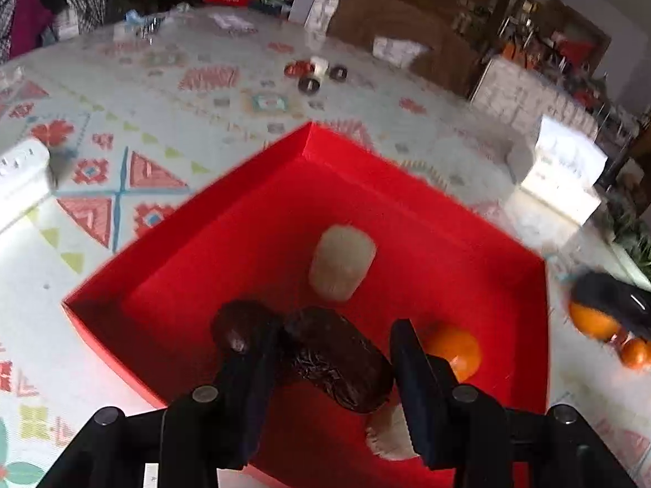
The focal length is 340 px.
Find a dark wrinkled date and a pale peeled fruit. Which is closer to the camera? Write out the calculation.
Dark wrinkled date: pixel (337, 362), depth ≈ 10.5 cm
Pale peeled fruit: pixel (341, 265), depth ≈ 18.2 cm
Compare the depths: 10.5 < 18.2
Closer to the camera: dark wrinkled date
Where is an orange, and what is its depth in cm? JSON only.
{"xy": [590, 323], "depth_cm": 13.9}
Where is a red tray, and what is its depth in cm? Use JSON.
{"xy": [203, 248], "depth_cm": 19.5}
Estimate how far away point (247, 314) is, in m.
0.146
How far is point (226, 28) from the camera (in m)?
0.534
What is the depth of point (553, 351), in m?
0.232
